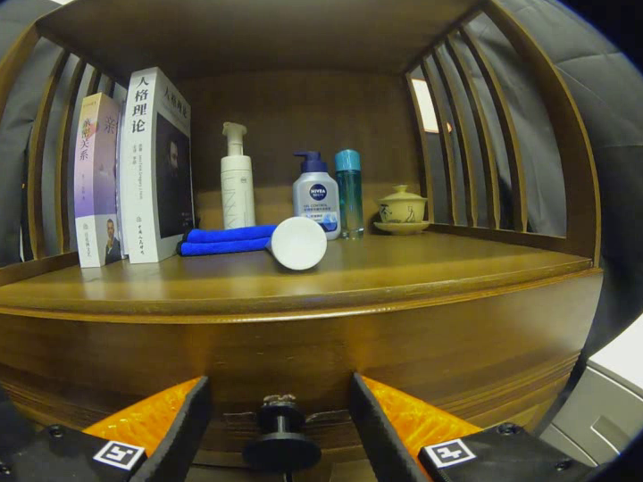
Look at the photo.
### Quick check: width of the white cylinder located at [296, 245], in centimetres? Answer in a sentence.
For the white cylinder located at [296, 245], the width is 3.6 centimetres.

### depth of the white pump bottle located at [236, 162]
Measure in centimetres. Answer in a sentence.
Along the camera's viewing axis, the white pump bottle located at [236, 162] is 36.2 centimetres out.

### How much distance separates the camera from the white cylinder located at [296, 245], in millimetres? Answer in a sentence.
The z-distance from the camera to the white cylinder located at [296, 245] is 189 millimetres.

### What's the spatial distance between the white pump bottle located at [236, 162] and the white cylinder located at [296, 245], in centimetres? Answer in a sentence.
The distance separating the white pump bottle located at [236, 162] and the white cylinder located at [296, 245] is roughly 23.5 centimetres.

